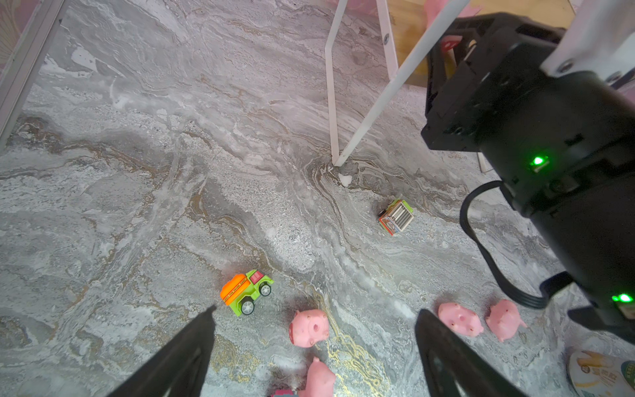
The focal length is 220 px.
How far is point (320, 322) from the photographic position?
0.788 ft

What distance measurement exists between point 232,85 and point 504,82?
310 millimetres

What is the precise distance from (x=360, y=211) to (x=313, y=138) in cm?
12.2

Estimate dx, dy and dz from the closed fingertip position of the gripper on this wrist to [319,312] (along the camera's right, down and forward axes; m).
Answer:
(0.005, 0.071, 0.150)

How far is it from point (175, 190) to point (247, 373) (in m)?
0.204

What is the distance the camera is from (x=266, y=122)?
0.315 meters

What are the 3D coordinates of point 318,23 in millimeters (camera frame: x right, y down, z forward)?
(6, -284, 394)

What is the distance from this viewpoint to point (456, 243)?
34.2 centimetres

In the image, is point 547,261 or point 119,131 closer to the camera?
point 119,131

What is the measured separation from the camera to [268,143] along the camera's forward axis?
0.308 metres

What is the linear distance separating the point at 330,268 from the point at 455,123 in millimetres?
206

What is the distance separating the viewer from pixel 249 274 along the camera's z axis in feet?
0.773

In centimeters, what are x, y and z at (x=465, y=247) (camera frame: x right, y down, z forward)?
(23.4, 7.6, 34.5)

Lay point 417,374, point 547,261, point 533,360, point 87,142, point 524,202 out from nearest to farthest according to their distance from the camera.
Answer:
point 524,202, point 87,142, point 417,374, point 533,360, point 547,261

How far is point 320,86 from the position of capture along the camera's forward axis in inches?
14.10

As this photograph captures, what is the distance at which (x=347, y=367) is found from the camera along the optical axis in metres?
0.257

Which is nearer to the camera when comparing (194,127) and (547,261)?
(194,127)

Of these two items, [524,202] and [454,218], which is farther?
[454,218]

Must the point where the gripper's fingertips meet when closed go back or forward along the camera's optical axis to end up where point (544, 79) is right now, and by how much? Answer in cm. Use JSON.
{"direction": "forward", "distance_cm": 2.2}

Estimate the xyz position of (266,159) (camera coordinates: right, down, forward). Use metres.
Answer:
(-0.066, -0.044, 0.300)

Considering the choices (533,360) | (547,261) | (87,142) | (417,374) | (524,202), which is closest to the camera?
(524,202)

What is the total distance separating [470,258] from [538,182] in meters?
0.288

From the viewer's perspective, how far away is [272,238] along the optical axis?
274 millimetres

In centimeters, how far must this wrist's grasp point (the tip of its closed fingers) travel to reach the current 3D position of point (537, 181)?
12.0

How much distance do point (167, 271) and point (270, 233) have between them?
0.114 meters

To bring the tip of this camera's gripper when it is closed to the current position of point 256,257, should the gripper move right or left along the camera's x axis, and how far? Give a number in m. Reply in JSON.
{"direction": "left", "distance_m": 0.069}

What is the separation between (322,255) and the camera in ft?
0.933
